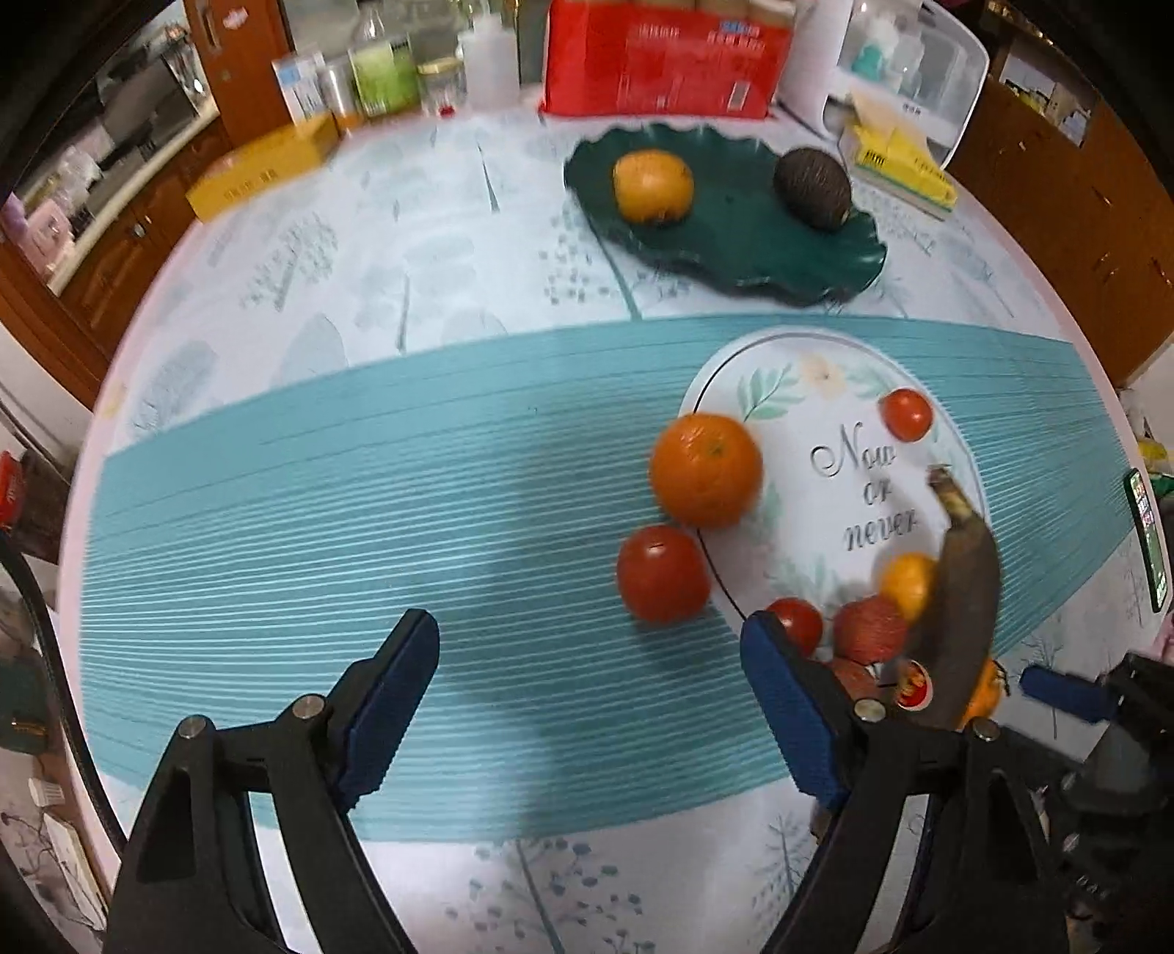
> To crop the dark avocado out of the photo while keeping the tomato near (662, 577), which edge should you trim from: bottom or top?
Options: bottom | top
top
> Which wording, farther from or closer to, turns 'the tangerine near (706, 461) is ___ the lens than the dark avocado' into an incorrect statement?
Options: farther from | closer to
farther from
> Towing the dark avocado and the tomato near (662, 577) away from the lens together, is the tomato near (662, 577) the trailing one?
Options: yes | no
yes
